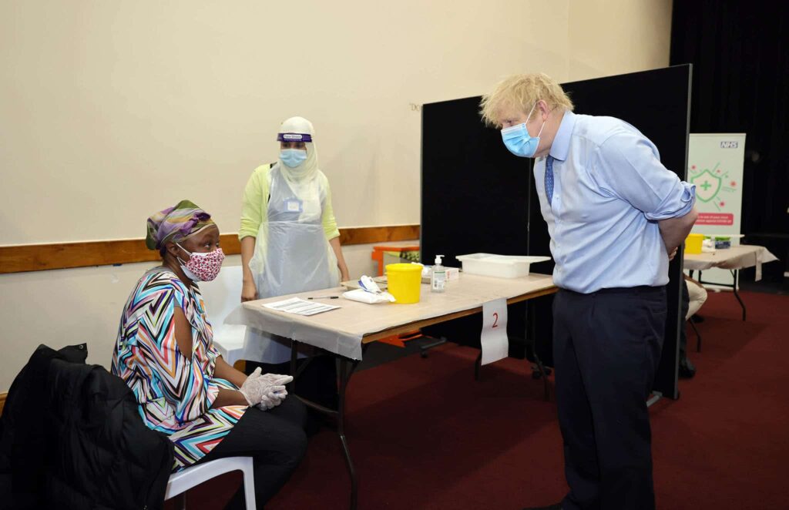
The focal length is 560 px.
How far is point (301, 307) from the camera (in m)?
2.144
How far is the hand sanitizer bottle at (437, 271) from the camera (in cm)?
245.7
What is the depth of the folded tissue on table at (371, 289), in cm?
229.3
